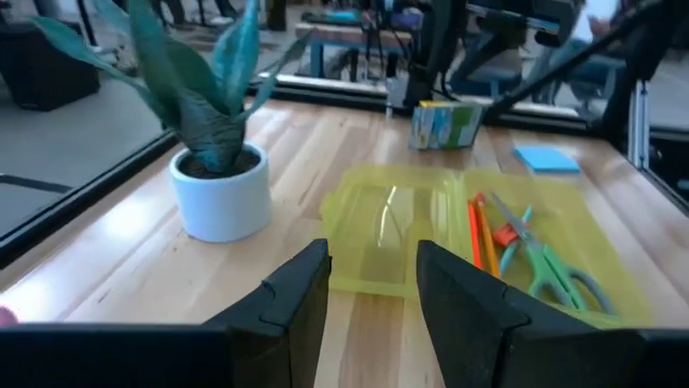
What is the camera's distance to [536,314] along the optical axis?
63 millimetres

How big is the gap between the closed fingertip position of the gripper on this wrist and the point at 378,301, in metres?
0.215

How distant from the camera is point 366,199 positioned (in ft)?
1.456

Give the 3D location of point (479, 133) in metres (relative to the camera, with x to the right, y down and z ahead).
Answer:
(0.249, -0.120, 0.654)

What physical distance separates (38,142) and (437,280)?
9.466 feet

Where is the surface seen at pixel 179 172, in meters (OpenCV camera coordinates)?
(-0.162, -0.023, 0.335)

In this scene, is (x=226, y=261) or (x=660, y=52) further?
(x=660, y=52)

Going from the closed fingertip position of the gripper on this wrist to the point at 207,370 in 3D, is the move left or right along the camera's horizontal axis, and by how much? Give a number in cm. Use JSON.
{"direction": "left", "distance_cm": 2.4}

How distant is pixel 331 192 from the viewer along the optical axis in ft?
1.495

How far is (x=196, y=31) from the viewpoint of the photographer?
172.04 inches

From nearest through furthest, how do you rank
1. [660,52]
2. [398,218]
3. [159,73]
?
[159,73] → [398,218] → [660,52]

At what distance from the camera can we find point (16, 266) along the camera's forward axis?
1.041ft

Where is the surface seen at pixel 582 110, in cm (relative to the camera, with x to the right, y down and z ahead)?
(46.9, -17.2, 68.5)

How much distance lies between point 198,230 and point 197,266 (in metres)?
0.041

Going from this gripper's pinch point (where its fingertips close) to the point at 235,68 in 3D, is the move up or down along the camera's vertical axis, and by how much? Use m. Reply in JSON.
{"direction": "up", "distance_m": 0.140}

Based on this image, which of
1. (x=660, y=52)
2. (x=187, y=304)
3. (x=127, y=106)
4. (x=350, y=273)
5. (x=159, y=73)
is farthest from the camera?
(x=127, y=106)

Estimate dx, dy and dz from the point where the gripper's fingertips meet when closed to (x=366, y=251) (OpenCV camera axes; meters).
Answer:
(0.010, 0.038, 0.254)

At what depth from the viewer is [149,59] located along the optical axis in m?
0.241

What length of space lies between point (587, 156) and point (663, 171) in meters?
0.201

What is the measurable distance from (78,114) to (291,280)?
324.6 cm

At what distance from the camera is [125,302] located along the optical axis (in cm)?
29.3

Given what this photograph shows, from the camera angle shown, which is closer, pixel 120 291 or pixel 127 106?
pixel 120 291

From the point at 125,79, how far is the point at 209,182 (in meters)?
0.107

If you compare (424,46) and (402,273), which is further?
(424,46)

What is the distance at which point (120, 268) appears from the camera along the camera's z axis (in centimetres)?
32.4

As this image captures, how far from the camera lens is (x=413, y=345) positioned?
0.276 meters
